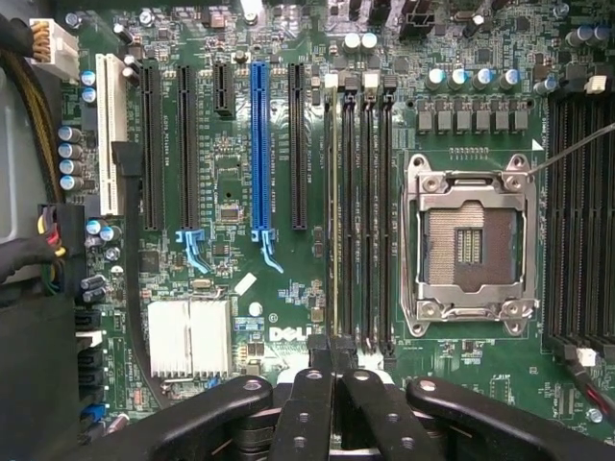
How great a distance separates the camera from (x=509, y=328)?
217 millimetres

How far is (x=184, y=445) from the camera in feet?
0.267

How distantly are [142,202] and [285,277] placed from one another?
0.092 m

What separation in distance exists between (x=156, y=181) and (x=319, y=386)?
0.158m

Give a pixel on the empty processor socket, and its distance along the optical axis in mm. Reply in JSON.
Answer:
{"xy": [471, 245], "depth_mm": 213}

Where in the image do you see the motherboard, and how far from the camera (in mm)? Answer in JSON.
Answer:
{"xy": [241, 183], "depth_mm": 216}

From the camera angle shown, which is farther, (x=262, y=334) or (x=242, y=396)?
(x=262, y=334)

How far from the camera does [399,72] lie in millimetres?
211

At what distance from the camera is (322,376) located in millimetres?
110

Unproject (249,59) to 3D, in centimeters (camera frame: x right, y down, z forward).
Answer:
(-3.2, -10.0, 21.3)

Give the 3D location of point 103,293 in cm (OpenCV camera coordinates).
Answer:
(-11.8, 3.4, 21.9)

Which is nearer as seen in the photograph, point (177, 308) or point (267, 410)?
point (267, 410)

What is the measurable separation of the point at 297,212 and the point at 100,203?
0.368ft

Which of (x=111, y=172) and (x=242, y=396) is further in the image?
(x=111, y=172)

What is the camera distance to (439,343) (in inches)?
8.61

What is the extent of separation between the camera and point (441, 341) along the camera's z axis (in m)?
0.219

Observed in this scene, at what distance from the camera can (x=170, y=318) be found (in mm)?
212

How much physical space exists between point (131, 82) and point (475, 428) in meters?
0.226

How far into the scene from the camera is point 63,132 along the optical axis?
8.19 inches
